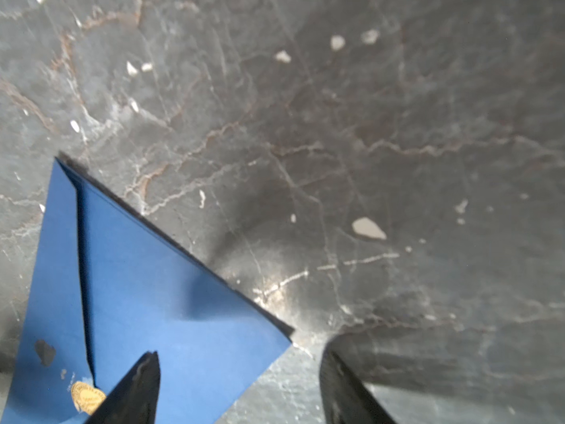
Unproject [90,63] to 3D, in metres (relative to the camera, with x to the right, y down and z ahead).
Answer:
(-0.062, -0.045, 0.077)

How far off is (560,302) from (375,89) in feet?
0.222

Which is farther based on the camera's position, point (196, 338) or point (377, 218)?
point (196, 338)

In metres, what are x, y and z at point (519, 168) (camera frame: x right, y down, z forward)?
(0.053, -0.009, 0.070)

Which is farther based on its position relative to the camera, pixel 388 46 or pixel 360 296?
pixel 360 296

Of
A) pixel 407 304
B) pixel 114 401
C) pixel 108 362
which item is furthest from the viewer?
pixel 108 362

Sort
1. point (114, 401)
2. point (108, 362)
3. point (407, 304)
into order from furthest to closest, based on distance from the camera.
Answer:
point (108, 362), point (407, 304), point (114, 401)

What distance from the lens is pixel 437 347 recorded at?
0.088 metres

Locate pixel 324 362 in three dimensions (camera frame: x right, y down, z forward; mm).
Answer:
(13, 46, 91)

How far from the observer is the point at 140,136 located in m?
0.082

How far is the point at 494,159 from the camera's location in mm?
70

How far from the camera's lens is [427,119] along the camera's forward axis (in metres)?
0.070

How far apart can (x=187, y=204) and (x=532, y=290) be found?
0.098m

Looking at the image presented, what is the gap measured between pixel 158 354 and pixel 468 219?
11.9cm

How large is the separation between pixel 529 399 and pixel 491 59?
0.286 feet

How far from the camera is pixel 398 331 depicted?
0.088m

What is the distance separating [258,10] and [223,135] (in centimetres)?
3.0

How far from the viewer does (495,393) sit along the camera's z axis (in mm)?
89

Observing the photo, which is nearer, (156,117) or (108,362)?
(156,117)

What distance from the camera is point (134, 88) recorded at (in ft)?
0.255

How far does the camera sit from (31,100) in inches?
3.33

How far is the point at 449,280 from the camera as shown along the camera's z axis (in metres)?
0.081

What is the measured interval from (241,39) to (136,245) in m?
0.074
